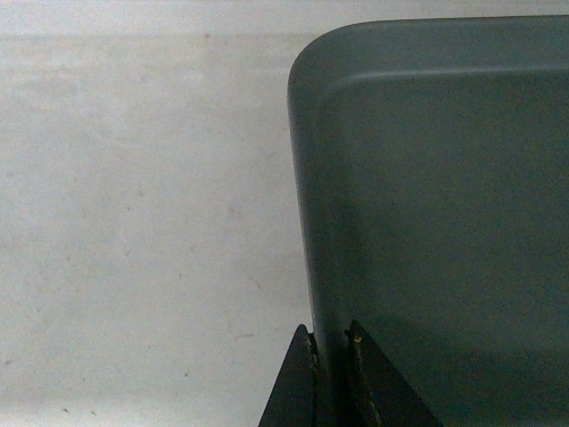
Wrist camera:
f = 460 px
The direct distance between the surface at <244, 139> and the surface at <37, 110> works out to 0.11m.
From the lens, the surface at <344, 410> is about 0.09m away.
The straight-line distance between the surface at <228, 25> and the surface at <344, 410> is 0.25m.
